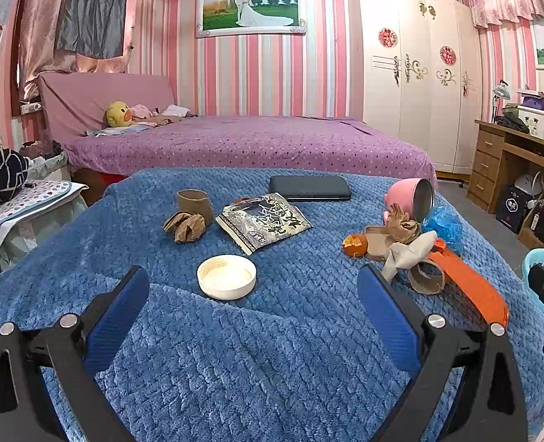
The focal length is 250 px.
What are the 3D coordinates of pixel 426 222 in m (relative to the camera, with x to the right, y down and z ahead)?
(0.208, 0.007, 0.297)

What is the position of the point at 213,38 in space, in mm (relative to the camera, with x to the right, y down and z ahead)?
(-672, -2179, 2425)

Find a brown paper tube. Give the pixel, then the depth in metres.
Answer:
(192, 204), 0.338 metres

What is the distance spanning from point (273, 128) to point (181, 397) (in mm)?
1552

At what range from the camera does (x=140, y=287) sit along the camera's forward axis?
0.313ft

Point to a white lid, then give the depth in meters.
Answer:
(226, 276), 0.264 meters

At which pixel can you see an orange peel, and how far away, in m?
(355, 244), 0.298 m

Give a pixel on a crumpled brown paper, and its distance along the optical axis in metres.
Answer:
(185, 226), 0.321 metres

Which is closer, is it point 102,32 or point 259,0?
point 102,32

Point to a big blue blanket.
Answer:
(251,367)

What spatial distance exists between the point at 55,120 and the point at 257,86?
7.343 feet

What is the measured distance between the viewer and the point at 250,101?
9.155ft

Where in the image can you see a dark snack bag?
[264, 221]

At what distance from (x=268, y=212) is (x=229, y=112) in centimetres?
284.6

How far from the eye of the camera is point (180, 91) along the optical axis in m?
2.759

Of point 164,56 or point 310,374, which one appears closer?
point 310,374

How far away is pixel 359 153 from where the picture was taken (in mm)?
1045

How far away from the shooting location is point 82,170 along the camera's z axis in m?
1.173

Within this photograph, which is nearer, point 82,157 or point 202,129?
point 82,157

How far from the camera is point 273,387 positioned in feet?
0.526

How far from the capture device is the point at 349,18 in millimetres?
2195

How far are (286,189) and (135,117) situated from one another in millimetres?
2007

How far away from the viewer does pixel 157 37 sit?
2288mm
